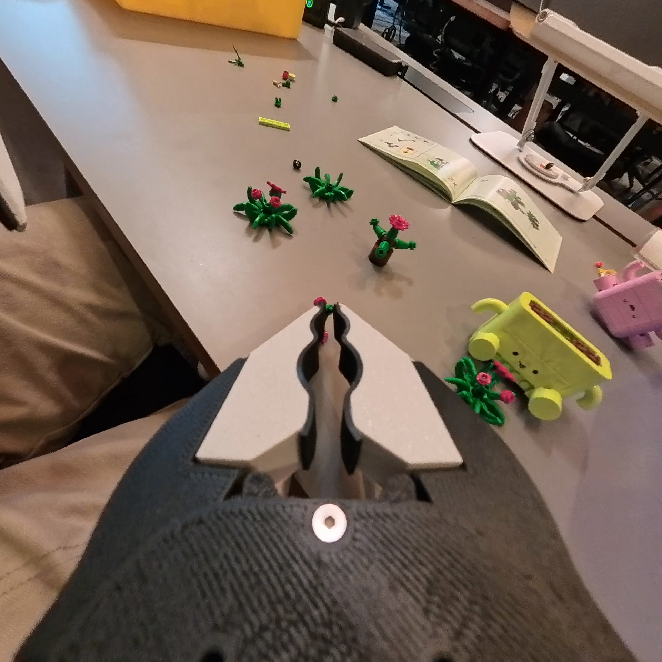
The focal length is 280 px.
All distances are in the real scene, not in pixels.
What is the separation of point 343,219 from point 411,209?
89 mm

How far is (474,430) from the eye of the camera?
0.233 ft

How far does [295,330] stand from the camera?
109mm

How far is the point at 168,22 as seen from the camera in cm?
35.3

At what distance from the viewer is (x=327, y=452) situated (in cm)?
13.6

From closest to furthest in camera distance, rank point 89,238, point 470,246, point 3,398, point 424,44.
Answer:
point 3,398 → point 89,238 → point 470,246 → point 424,44

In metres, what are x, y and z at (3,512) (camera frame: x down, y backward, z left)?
(0.080, -0.122, 0.144)

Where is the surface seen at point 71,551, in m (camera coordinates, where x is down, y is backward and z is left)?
(0.096, -0.121, 0.113)

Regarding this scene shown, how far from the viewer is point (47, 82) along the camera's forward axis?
0.222m

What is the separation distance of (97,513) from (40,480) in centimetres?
4.7

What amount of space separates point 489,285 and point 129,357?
0.335 metres

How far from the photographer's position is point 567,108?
70.51 inches

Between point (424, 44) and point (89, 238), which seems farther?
point (424, 44)

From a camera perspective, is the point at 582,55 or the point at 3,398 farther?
the point at 582,55

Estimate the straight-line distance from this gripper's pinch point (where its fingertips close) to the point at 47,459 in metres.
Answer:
0.188

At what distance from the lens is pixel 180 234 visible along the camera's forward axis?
0.180 metres

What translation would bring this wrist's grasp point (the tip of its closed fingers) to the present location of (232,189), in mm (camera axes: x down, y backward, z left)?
(-98, -67, 78)

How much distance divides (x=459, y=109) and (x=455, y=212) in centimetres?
39.8

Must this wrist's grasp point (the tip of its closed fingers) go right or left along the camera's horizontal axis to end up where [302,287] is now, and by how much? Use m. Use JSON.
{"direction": "left", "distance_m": 0.019}

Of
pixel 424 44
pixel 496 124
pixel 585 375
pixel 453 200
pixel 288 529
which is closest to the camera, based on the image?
pixel 288 529

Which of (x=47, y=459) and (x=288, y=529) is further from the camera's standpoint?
(x=47, y=459)

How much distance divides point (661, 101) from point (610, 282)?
0.701 ft

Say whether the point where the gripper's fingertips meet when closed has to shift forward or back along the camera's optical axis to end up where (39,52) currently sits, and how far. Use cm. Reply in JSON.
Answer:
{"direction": "forward", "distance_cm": 8.7}

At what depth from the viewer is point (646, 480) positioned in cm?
18.4

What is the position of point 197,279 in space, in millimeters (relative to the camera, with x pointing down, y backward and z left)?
(-31, -166, 80)

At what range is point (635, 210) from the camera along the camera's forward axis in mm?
2785

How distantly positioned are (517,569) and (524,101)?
4.222 m
